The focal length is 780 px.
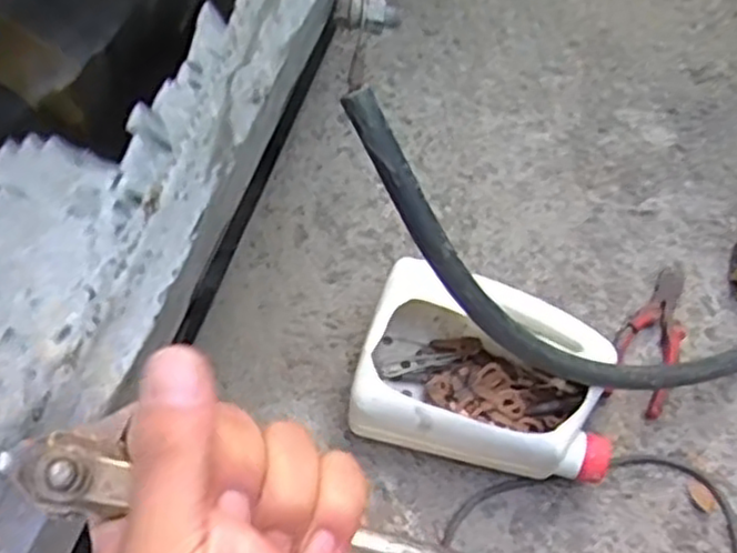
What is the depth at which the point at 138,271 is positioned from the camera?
0.308 meters

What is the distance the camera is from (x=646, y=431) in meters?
0.744

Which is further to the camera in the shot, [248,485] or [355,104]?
[355,104]

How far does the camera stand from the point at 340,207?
88.8cm

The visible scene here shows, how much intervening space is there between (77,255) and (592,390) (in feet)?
1.708

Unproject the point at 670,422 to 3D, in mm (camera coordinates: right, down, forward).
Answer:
(291, 140, 749)

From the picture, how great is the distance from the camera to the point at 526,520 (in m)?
0.703

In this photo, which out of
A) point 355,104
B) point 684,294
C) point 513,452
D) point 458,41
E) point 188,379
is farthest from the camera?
point 458,41

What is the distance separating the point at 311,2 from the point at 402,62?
0.582 metres

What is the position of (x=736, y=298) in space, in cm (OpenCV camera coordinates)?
(38.3, 2.3, 81.2)

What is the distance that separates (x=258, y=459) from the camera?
254 mm

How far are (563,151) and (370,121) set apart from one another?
46.3 cm

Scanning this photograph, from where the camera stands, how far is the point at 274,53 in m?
0.396

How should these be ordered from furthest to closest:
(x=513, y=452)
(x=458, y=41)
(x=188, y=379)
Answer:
(x=458, y=41), (x=513, y=452), (x=188, y=379)

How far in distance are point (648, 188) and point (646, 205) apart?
0.026 m

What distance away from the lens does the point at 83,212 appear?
27.3 cm

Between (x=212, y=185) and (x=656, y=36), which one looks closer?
(x=212, y=185)

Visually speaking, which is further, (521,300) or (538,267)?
(538,267)

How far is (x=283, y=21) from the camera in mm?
399

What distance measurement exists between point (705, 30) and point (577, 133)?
9.93 inches

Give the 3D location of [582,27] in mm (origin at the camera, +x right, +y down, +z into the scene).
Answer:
(280, -327, 1023)

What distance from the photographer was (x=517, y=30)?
101.4cm

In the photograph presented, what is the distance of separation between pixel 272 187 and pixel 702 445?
51.5 cm
